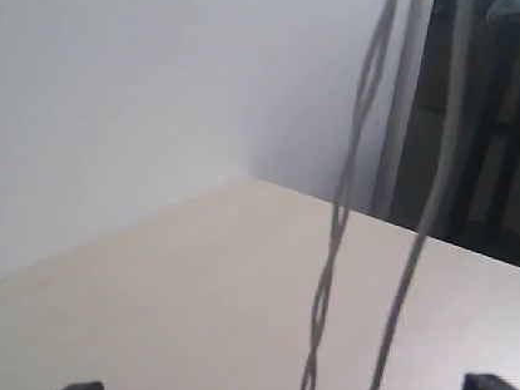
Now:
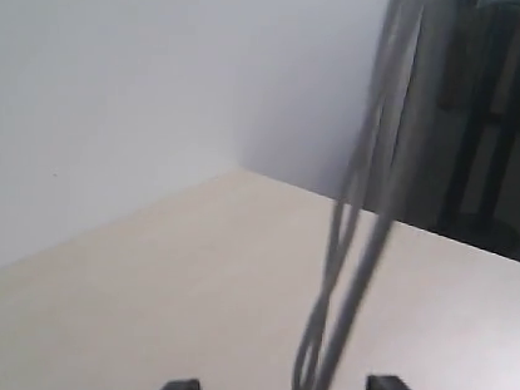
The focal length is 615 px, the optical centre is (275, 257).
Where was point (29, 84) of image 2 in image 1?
[56, 98]
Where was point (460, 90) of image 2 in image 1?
[469, 101]
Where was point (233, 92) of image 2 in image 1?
[244, 104]
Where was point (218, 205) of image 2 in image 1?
[229, 210]
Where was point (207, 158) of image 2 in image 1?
[219, 166]
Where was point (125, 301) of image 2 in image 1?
[142, 298]
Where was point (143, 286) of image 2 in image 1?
[158, 285]
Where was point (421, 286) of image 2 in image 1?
[419, 287]
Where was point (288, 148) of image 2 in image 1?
[296, 157]
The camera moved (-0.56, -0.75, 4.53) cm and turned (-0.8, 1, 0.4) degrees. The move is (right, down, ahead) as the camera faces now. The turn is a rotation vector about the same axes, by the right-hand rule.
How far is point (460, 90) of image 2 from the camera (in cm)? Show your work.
Match in image 1: (469, 101)
Lens distortion: small
With the camera's turn undone = (469, 101) rotated by (0.8, -1, -0.4) degrees = (457, 91)
Parallax in x = 457 - 460 = -3 px, too small to triangulate
Depth by eye ≈ 338.1 cm
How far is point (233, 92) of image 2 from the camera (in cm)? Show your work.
Match in image 1: (244, 104)
Lens distortion: small
With the camera's turn undone = (244, 104) rotated by (0.8, -1, -0.4) degrees = (232, 95)
Parallax in y = 95 - 92 = 3 px, too small to triangulate
Depth by eye ≈ 85.0 cm
